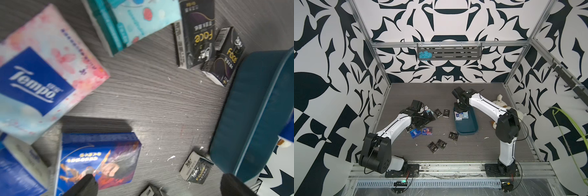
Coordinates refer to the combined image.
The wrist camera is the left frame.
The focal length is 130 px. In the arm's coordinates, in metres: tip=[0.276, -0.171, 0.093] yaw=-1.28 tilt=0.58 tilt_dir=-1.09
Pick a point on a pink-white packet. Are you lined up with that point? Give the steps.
Pink-white packet: at (29, 79)
Going straight down, the gripper lands at: (125, 139)
Error right in the picture ~ -0.059 m
Error up in the picture ~ 0.066 m
Picture right, in the arm's axes = (cos(yaw), sin(yaw)) = (cos(-1.28), sin(-1.28)) = (0.287, -0.958)
Picture up, in the arm's axes = (-sin(yaw), cos(yaw)) = (0.958, 0.287)
Move = error right * picture right + error up * picture up = -0.059 * (0.287, -0.958) + 0.066 * (0.958, 0.287) = (0.046, 0.075) m
Goal = tip + move = (0.276, -0.171) + (0.046, 0.075) = (0.322, -0.096) m
Length of the move = sqrt(0.046**2 + 0.075**2) = 0.088 m
Lined up (within 0.02 m)? 0.088 >= 0.02, so no
